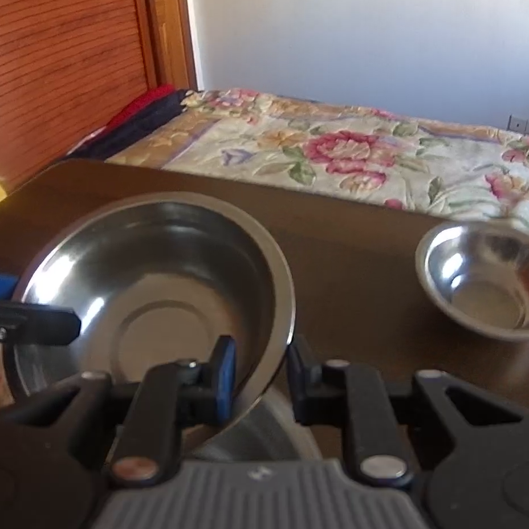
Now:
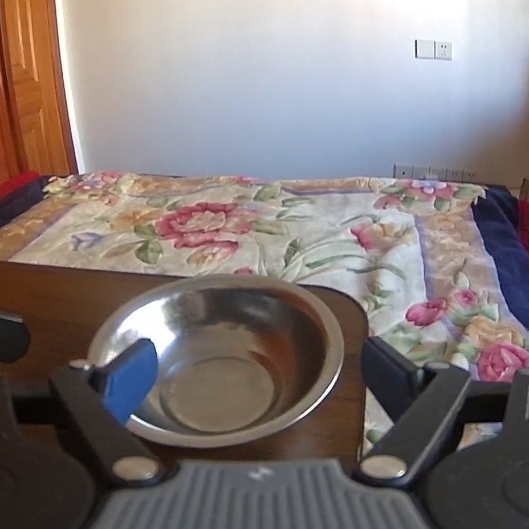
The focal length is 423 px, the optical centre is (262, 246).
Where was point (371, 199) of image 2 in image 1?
[500, 151]
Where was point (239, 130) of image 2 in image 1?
[365, 61]
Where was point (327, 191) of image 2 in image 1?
[460, 136]
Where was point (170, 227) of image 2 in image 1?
[318, 151]
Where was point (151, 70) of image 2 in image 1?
out of view
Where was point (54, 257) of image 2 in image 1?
[206, 169]
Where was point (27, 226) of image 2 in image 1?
[173, 137]
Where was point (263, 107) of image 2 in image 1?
[391, 42]
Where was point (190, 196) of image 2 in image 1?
[331, 123]
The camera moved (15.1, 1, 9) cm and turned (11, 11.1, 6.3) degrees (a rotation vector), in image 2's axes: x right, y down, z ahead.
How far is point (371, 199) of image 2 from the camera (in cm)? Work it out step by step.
Match in image 1: (500, 151)
Lens distortion: too large to triangulate
Estimated depth ≈ 114.5 cm
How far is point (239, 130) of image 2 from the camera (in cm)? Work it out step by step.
Match in image 1: (365, 61)
Lens distortion: too large to triangulate
Estimated depth ≈ 201.5 cm
